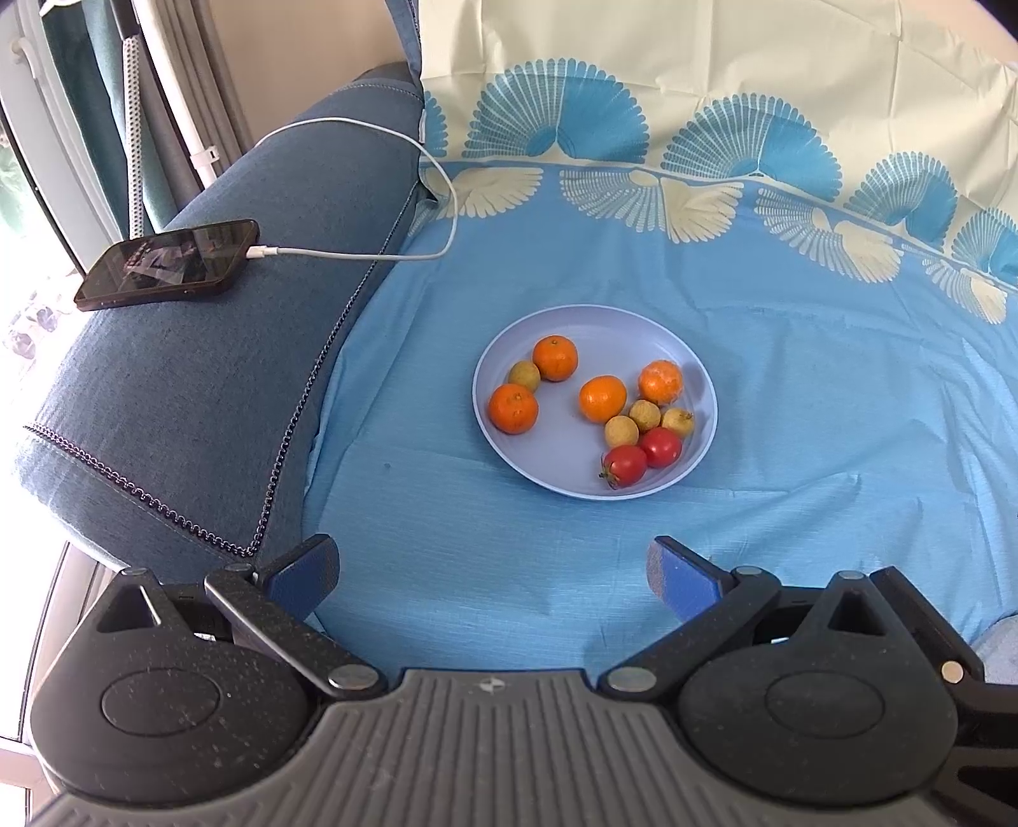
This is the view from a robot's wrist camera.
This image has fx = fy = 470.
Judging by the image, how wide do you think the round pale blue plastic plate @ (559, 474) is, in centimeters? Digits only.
19.5
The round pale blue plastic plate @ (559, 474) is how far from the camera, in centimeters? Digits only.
34.1
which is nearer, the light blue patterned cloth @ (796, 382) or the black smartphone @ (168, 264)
black smartphone
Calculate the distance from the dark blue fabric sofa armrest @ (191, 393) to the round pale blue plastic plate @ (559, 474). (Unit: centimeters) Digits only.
25.7
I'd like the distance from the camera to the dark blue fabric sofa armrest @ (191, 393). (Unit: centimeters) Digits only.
24.7
